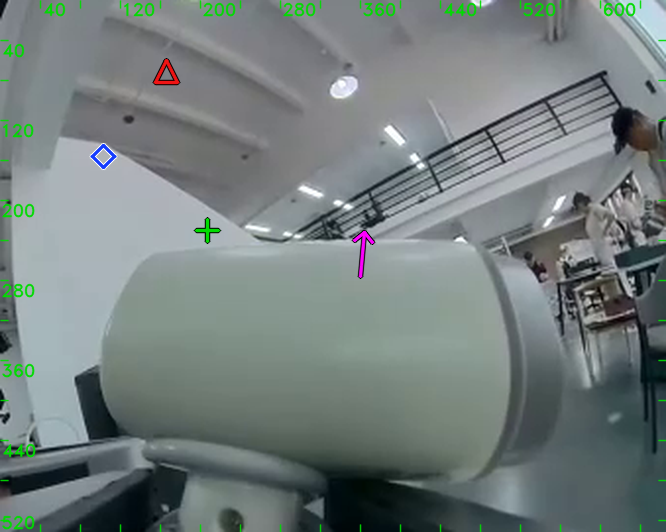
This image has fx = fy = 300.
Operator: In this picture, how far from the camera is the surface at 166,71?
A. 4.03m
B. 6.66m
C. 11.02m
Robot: A.
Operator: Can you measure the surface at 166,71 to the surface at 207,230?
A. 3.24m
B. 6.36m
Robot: A.
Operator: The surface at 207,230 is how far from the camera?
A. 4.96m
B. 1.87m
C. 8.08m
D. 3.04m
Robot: D.
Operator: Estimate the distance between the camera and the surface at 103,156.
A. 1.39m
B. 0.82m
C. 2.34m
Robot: C.
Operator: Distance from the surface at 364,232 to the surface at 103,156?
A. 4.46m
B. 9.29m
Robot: A.
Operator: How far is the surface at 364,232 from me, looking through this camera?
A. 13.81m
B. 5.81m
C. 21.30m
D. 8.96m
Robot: B.
